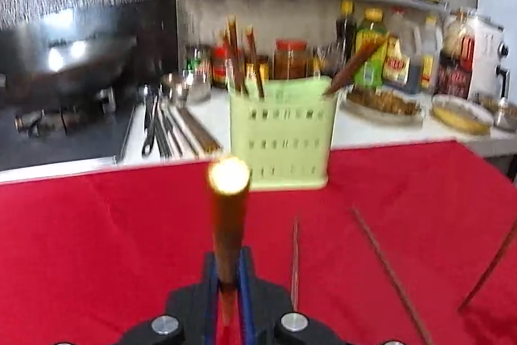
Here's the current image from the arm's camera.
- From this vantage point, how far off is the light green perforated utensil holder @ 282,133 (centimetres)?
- approx. 40.7 cm
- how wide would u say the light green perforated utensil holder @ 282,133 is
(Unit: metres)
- approx. 0.135 m
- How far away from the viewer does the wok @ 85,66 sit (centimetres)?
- approx. 51.3 cm
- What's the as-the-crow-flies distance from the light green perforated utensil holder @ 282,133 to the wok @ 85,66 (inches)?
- approx. 14.3 in
